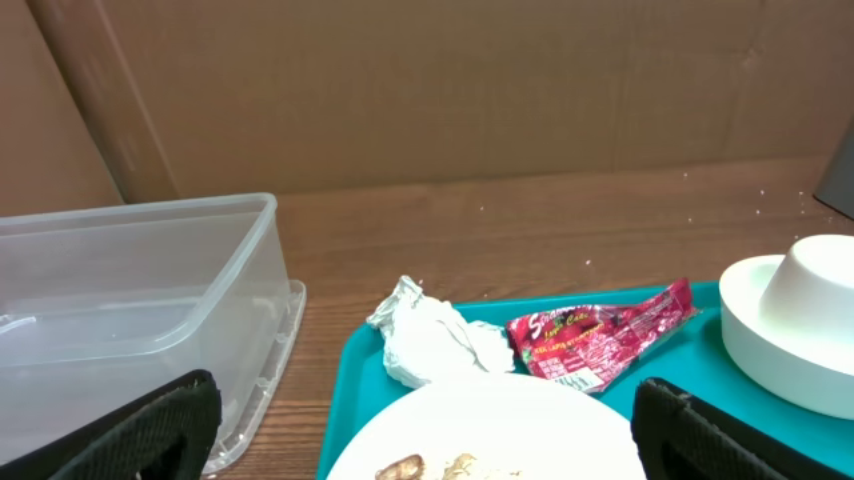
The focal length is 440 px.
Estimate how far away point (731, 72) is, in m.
0.523
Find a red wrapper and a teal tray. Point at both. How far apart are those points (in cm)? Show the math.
Red wrapper: pixel (579, 344), depth ≈ 30.3 cm
Teal tray: pixel (689, 360), depth ≈ 29.9 cm
Difference across the image ≈ 7.6 cm
Depth difference = 30.3 - 29.9 = 0.4 cm
Straight-line distance = sqrt(difference across the image^2 + depth difference^2) = sqrt(7.6^2 + 0.4^2) = 7.6 cm
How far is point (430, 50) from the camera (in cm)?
53.3
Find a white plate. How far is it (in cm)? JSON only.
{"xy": [511, 419], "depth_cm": 25.6}
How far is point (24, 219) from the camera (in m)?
0.383
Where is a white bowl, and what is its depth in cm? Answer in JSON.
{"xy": [787, 294], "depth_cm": 25.4}
